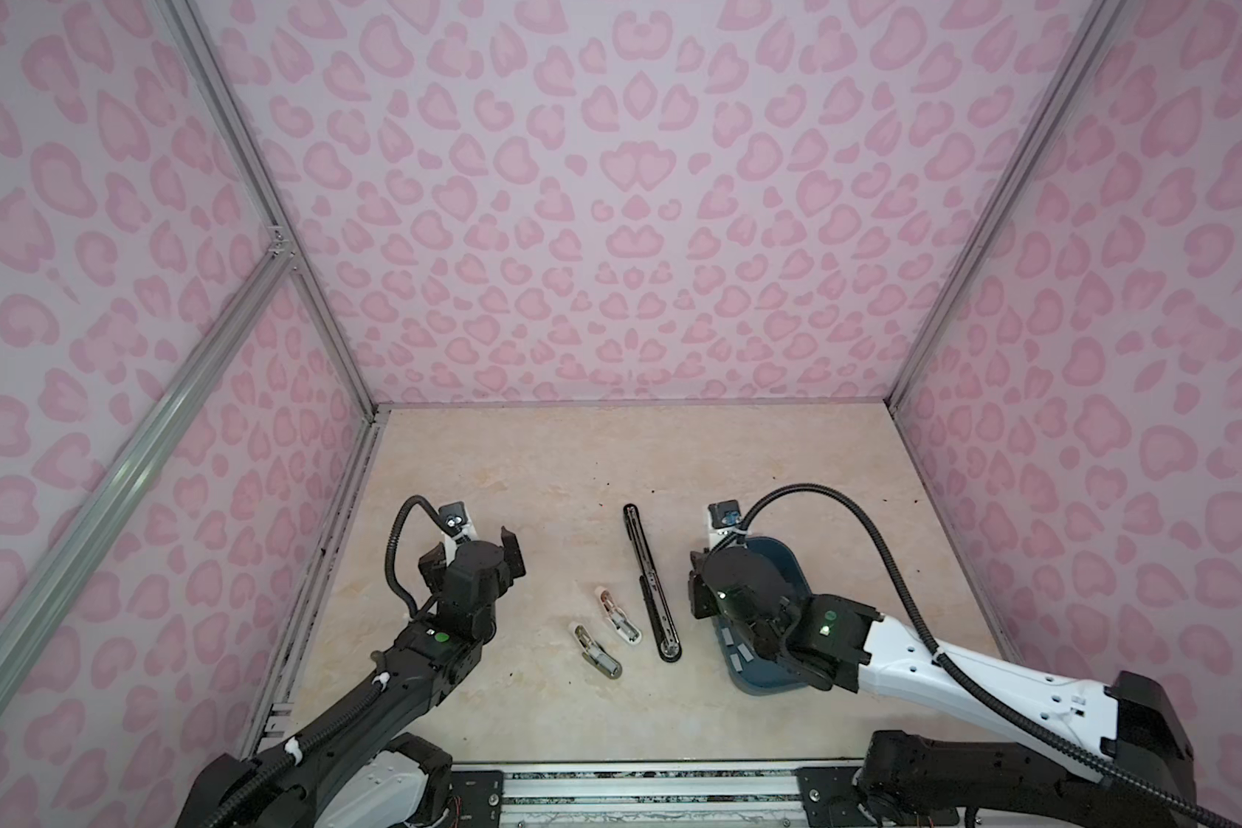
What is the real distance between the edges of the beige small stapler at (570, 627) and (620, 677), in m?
0.112
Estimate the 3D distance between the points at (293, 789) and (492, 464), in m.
0.746
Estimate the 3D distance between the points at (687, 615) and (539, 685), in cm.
26.2
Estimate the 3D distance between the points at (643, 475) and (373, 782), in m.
0.690
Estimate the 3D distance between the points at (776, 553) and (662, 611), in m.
0.217
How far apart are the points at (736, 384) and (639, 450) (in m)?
0.281
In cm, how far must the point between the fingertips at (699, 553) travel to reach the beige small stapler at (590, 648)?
24.3
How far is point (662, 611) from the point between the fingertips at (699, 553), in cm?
16.8
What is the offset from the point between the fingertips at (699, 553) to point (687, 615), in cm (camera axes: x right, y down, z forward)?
0.3, 13.0, 13.7
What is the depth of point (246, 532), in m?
0.872
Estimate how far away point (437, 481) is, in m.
1.107
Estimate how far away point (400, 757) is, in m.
0.646
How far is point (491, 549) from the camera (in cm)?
67.0
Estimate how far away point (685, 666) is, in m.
0.870
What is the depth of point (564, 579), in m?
0.964
